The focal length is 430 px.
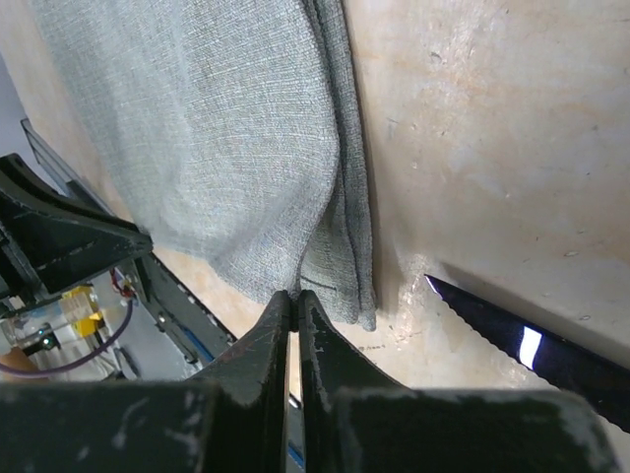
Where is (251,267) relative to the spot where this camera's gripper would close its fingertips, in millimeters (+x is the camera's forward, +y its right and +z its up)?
(49, -23, 7)

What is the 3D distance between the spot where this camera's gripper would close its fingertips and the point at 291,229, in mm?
29

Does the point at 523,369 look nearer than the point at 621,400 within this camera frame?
No

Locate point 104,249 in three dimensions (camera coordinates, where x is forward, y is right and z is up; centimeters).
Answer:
(31.5, -15.7, -1.0)

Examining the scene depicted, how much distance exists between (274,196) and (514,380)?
11.1 cm

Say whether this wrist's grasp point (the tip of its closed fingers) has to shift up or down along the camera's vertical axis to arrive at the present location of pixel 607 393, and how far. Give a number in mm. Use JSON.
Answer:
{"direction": "down", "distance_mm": 17}

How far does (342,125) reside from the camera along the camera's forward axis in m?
0.135

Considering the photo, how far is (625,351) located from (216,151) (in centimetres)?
17.3

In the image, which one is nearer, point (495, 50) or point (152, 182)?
point (495, 50)

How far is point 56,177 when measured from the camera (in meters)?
0.605

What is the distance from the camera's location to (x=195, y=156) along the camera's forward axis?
22.2cm

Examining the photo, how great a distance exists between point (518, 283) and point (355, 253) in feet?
0.191

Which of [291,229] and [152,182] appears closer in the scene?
[291,229]

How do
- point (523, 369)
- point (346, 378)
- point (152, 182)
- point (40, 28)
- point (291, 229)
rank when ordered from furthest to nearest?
point (40, 28) > point (152, 182) > point (291, 229) > point (523, 369) > point (346, 378)

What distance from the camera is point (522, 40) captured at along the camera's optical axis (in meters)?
0.088

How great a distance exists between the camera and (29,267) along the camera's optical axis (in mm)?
289

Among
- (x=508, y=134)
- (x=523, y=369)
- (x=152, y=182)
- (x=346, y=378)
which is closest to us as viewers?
(x=346, y=378)

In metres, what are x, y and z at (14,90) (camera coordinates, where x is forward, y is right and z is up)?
(0.614, -0.443, 0.215)

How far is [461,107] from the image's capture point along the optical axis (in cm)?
10.5

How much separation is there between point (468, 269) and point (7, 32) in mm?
556

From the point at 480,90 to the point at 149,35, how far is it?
17.6cm

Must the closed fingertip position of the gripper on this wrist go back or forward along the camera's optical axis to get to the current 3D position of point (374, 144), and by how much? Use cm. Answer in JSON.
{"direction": "back", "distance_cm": 1.8}

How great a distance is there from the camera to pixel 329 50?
0.417 feet

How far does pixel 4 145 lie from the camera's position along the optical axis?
641 mm

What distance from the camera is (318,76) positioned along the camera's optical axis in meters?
0.130

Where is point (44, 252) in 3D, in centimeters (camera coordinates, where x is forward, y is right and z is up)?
(29.5, -19.1, -1.2)

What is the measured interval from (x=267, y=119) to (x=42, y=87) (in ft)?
1.332
